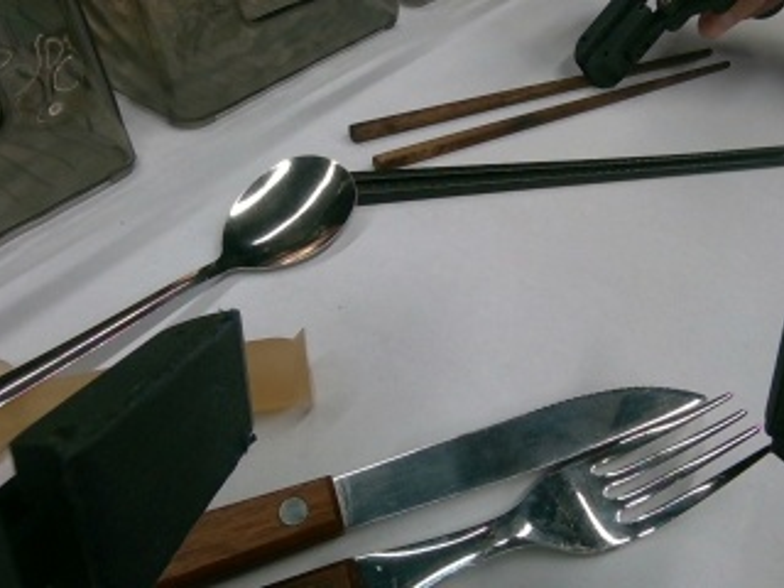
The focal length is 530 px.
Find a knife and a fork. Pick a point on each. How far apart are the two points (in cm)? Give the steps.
Knife: pixel (297, 518), depth ≈ 11.8 cm
Fork: pixel (574, 518), depth ≈ 12.8 cm
Difference in the image plane ≈ 6.4 cm
Depth difference = 12.8 - 11.8 = 1.0 cm
Straight-line distance = sqrt(difference in the image plane^2 + depth difference^2) = sqrt(6.4^2 + 1.0^2) = 6.5 cm
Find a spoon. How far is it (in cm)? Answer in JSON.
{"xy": [290, 214], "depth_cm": 17.5}
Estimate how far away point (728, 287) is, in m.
0.198
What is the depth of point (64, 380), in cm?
13.1
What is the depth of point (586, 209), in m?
0.215
